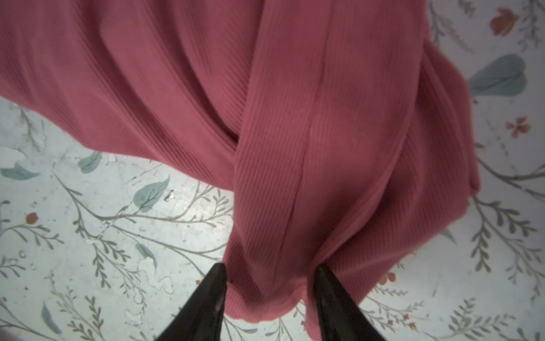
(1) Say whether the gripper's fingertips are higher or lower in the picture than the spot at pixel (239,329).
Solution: Higher.
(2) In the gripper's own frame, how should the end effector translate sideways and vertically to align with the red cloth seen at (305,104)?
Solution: Right 1.5 centimetres; up 7.4 centimetres.
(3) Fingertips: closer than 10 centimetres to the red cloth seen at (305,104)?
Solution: Yes.
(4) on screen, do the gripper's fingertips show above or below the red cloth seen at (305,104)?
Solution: Below.
